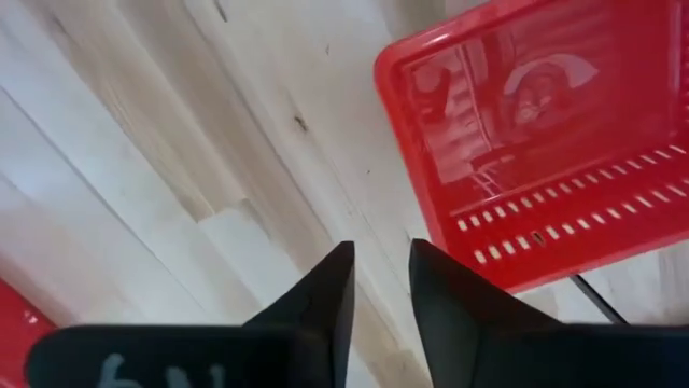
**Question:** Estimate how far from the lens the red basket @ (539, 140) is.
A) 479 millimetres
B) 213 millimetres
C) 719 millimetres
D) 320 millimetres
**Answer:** B

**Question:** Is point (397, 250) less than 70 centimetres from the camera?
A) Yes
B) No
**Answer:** A

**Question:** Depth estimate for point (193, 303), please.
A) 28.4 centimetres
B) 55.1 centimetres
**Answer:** A

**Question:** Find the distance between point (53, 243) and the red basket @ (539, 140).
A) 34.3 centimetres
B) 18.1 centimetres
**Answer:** A

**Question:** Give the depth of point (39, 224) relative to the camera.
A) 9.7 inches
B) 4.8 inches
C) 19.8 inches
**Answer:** A

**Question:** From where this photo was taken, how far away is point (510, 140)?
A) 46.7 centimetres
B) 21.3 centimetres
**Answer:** B

